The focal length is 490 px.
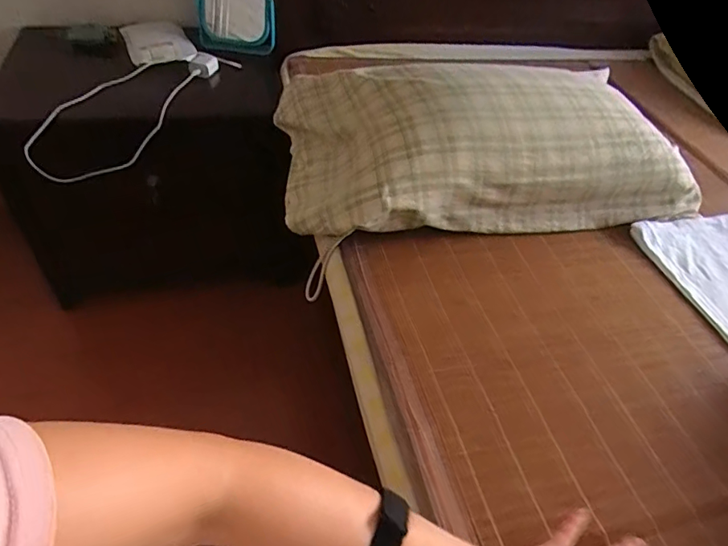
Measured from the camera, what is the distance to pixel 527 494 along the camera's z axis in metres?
0.47

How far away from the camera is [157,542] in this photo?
26.9 cm

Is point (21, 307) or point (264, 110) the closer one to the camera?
point (264, 110)

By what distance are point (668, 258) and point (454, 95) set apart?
39.7 centimetres

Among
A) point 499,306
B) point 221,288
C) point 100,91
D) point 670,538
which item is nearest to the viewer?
point 670,538

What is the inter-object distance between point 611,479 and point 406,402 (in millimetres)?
215

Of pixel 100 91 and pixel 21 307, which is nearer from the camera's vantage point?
pixel 100 91

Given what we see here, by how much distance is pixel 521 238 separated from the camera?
738 millimetres

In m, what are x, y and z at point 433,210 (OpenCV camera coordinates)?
(0.094, -0.085, 0.670)

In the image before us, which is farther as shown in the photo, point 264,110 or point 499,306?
point 264,110

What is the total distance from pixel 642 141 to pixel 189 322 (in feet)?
3.64

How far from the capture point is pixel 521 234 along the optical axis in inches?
29.20

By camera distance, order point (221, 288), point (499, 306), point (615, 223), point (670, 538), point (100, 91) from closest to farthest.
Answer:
point (670, 538) → point (499, 306) → point (615, 223) → point (100, 91) → point (221, 288)

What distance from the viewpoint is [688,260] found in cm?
72.8

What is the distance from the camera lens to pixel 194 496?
10.58 inches

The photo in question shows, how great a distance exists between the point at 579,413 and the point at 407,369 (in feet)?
0.63

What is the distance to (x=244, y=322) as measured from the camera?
1310 millimetres

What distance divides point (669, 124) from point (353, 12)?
72.3 centimetres

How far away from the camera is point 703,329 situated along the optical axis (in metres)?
0.64

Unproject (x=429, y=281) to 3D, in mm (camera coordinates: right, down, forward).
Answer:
(85, 11, 637)

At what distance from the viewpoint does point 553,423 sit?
1.731 feet

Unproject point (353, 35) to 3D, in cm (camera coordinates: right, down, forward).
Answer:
(-2.6, -56.4, 117.1)

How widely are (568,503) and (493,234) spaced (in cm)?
38.3
